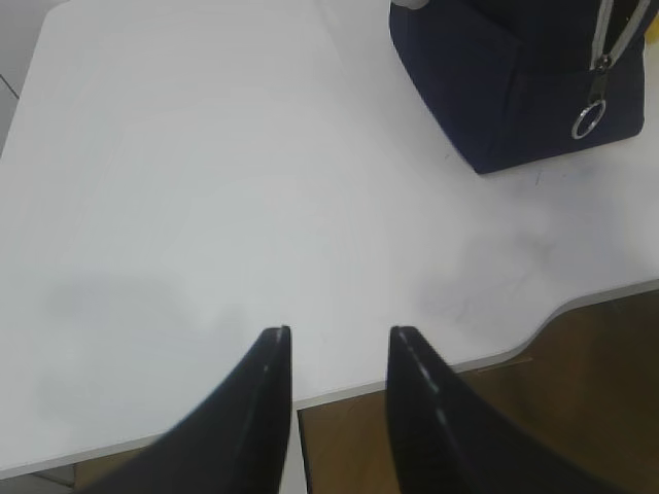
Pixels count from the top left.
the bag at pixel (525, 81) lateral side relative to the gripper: right
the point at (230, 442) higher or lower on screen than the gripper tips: lower
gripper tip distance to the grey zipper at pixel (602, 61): 29.8 cm
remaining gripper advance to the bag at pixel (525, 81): 23.9 cm
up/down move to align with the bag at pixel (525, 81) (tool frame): 4.8 cm up
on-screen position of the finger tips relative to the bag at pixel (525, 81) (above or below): below
